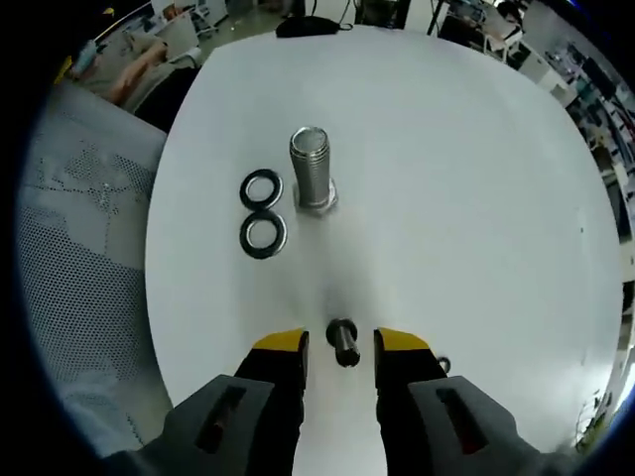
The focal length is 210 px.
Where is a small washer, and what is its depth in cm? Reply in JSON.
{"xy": [254, 205], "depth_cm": 14.9}
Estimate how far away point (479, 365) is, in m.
0.120
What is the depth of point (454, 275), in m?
0.139
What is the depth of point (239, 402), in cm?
4.8
